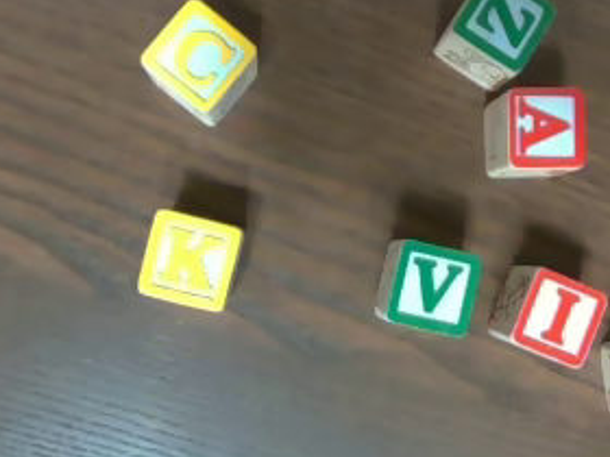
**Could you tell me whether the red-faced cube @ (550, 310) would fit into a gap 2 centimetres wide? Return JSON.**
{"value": false}

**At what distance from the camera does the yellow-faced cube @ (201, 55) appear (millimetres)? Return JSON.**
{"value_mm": 243}

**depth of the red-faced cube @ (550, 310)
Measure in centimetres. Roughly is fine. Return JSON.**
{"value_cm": 26}

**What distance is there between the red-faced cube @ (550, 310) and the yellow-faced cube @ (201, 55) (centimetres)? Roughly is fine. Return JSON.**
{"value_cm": 15}

